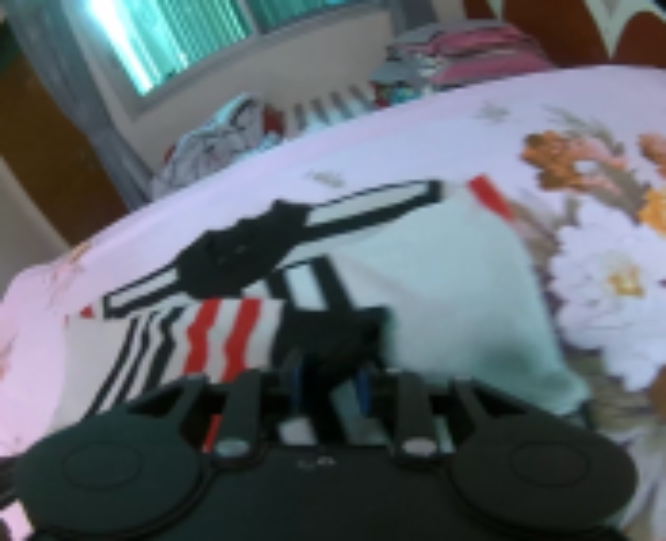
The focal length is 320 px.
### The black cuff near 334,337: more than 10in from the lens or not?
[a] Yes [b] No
[b] No

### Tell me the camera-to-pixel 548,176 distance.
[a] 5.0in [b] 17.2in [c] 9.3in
[c] 9.3in

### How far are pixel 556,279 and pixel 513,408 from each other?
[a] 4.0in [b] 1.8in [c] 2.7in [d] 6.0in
[d] 6.0in

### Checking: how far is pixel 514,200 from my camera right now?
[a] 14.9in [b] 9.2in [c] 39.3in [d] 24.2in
[b] 9.2in

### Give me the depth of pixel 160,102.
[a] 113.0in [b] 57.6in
[b] 57.6in

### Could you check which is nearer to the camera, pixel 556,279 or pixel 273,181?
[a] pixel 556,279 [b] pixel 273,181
[a] pixel 556,279

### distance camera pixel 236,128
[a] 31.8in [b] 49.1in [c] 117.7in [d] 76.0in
[b] 49.1in

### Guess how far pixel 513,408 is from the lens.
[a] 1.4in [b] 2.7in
[b] 2.7in

